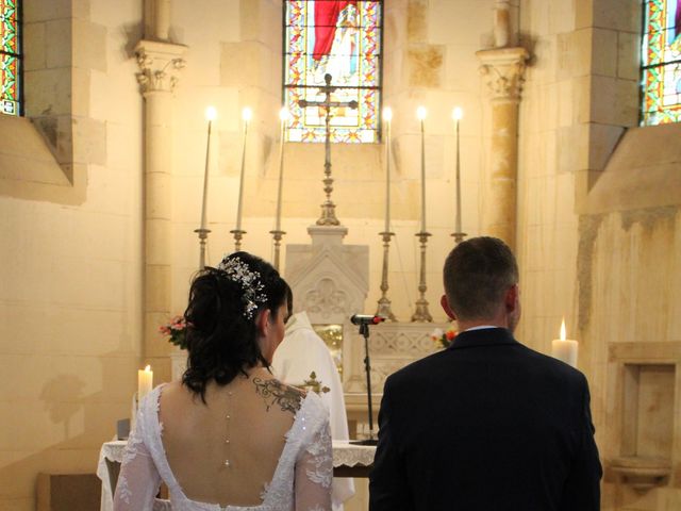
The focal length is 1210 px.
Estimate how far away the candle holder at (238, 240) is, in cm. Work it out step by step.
Edges: (236, 227), (241, 250)
Physical size across the view ≈ 14.7 cm
Size in the image = √((241 − 236)² + (250 − 227)²) = 24 px
Distance from the camera = focal length × physical size ÷ size in the image = 1210 × 14.7 ÷ 24 = 741.1 cm
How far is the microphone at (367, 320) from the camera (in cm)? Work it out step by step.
Edges: (350, 319), (384, 319)
Physical size across the view ≈ 13.9 cm
Size in the image = 384 − 350 = 34 px
Distance from the camera = focal length × physical size ÷ size in the image = 1210 × 13.9 ÷ 34 = 494.7 cm
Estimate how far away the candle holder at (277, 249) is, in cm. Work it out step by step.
Edges: (275, 229), (279, 269)
Physical size across the view ≈ 26.1 cm
Size in the image = √((279 − 275)² + (269 − 229)²) = 40 px
Distance from the camera = focal length × physical size ÷ size in the image = 1210 × 26.1 ÷ 40 = 789.5 cm
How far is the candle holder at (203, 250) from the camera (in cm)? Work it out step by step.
Edges: (199, 227), (204, 267)
Physical size across the view ≈ 25.7 cm
Size in the image = √((204 − 199)² + (267 − 227)²) = 40 px
Distance from the camera = focal length × physical size ÷ size in the image = 1210 × 25.7 ÷ 40 = 777.4 cm
